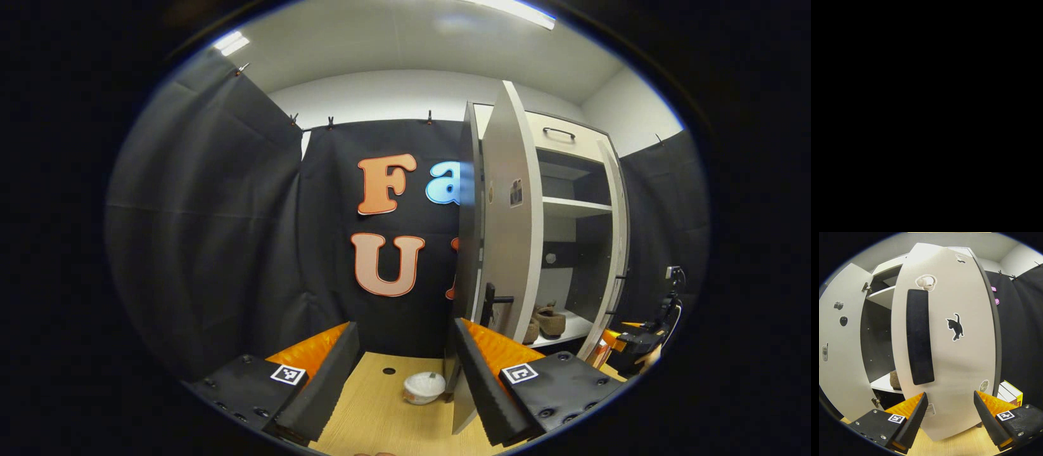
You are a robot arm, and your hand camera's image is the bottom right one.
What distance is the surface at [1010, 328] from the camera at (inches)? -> about 25 inches
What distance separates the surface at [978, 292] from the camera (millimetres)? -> about 231 millimetres
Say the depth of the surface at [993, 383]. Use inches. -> about 10 inches
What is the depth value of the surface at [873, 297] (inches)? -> about 15 inches
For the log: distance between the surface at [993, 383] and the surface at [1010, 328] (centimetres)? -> about 68 centimetres
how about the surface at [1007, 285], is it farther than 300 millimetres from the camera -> yes
